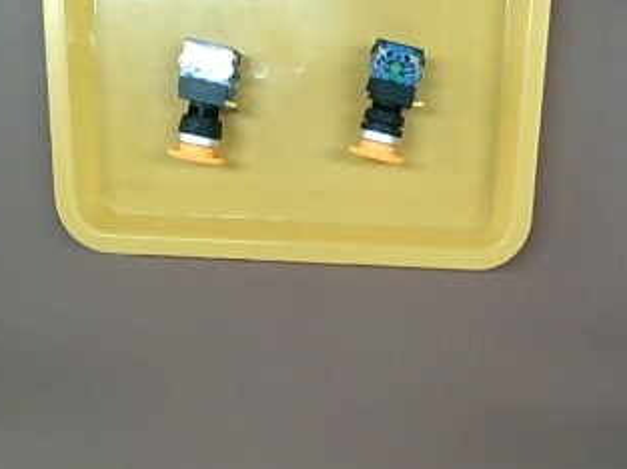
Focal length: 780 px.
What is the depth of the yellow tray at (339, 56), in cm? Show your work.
Actual size ≈ 33.5 cm
Endpoints: (46, 44), (544, 65)
Size in pixels = √((544 - 46)² + (65 - 44)²) = 498 px
Depth = focal length × actual size / size in pixels = 780 × 33.5 / 498 = 52.5 cm
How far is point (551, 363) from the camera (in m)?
0.594
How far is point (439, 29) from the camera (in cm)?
53.7
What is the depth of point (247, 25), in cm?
53.9
